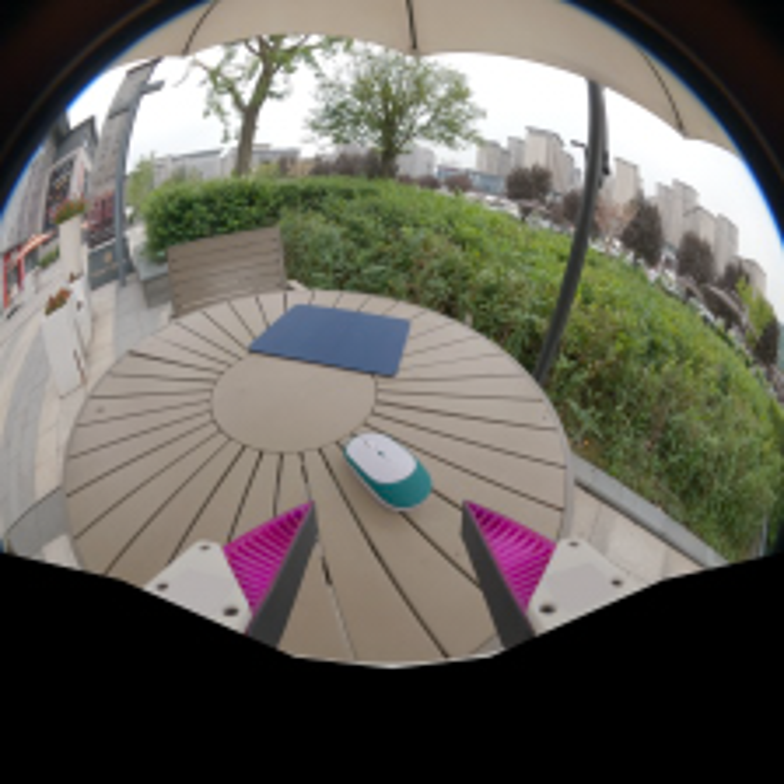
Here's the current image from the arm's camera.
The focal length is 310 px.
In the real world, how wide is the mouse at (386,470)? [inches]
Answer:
2.0 in
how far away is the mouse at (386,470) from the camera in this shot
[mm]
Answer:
290 mm
